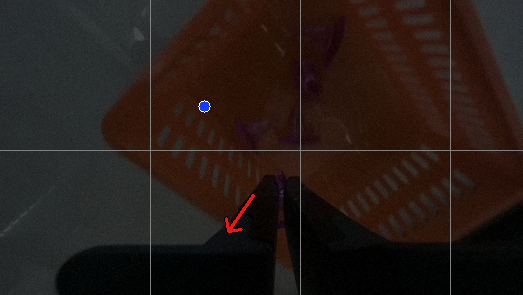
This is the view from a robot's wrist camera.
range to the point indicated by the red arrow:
64 millimeters
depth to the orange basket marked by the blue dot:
139 millimeters
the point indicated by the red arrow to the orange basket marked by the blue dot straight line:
88 millimeters
